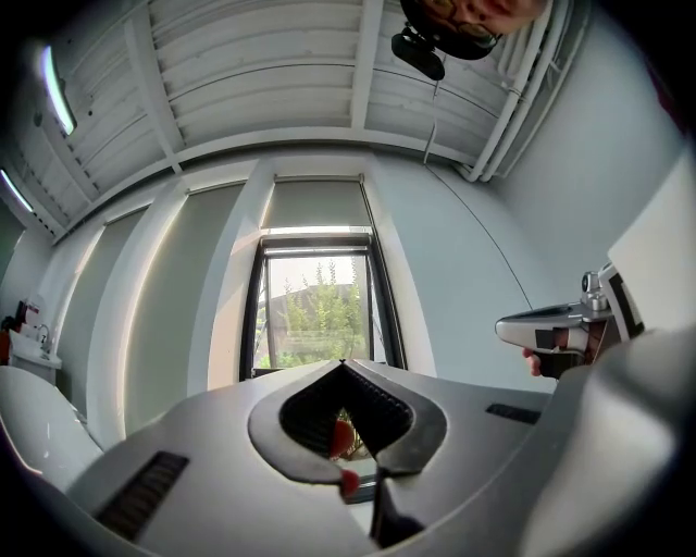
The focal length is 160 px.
From the lens, the spot at pixel (413, 150) is about 1.30 m away.
Looking at the spot at pixel (412, 150) and the spot at pixel (199, 231), the one further back is the spot at pixel (412, 150).
Measured from the camera, the spot at pixel (467, 335) is 0.54 m away.
A straight line from the spot at pixel (275, 339) to the spot at pixel (288, 345) would be 0.09 m long.
The straight-line distance between the spot at pixel (199, 231) and the spot at pixel (413, 150) is 1.96 m.
The spot at pixel (275, 339) is at a depth of 1.00 m.
The depth of the spot at pixel (288, 345) is 1.01 m.
